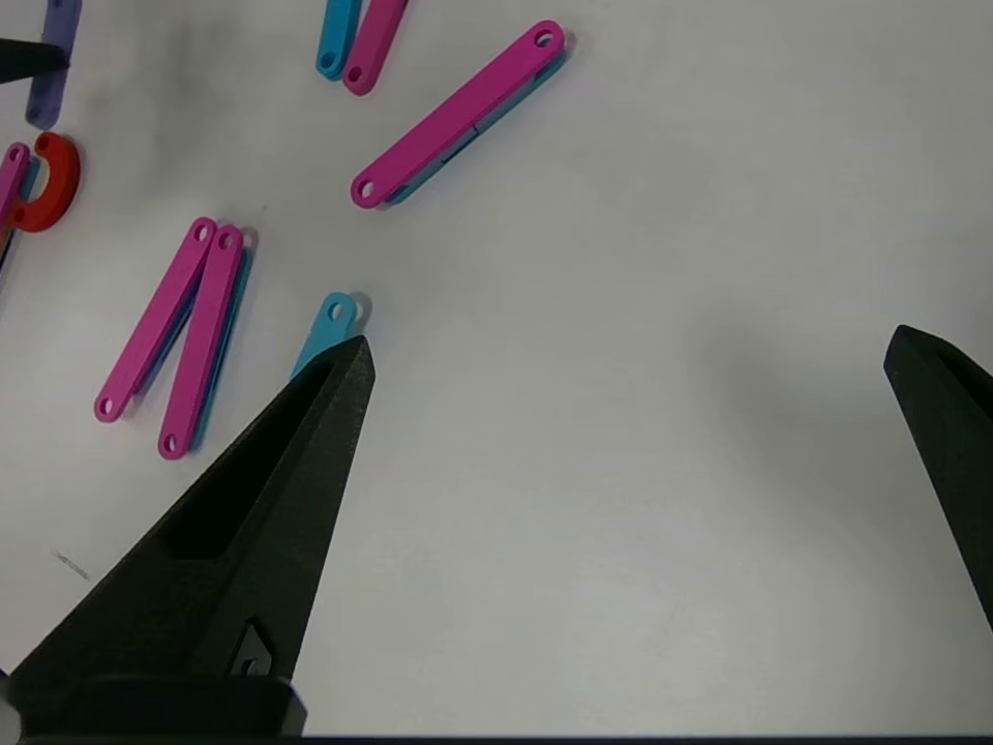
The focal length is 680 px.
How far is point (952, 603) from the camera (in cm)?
23.3
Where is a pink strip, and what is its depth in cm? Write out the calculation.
Position in the image: (152, 329)
Edges: (102, 422), (212, 220)
Span in pixels = sqrt((212 - 102)**2 + (422 - 220)**2) = 230 px
Physical span ~ 13.0 cm
Depth = focal length * physical span / span in pixels = 680 * 13.0 / 230 = 38.4 cm
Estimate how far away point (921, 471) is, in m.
0.244
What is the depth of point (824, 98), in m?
0.279
